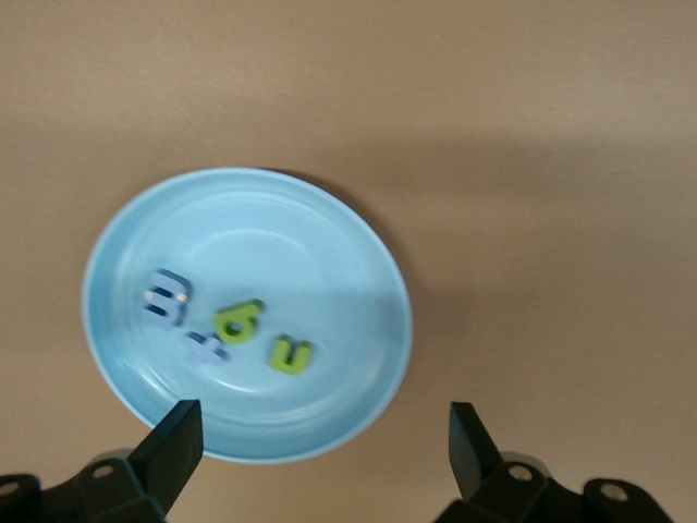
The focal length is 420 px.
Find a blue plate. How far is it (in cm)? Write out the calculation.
Position in the image: (247, 233)
Edges: (99, 239), (397, 388)
Span in pixels = √((397 − 99)² + (388 − 239)²) = 333 px
Actual span ≈ 19.9 cm
Depth = focal length × actual span ÷ span in pixels = 420 × 19.9 ÷ 333 = 25.1 cm
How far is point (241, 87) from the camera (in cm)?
24.0
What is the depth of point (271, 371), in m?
0.291
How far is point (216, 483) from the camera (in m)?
0.331
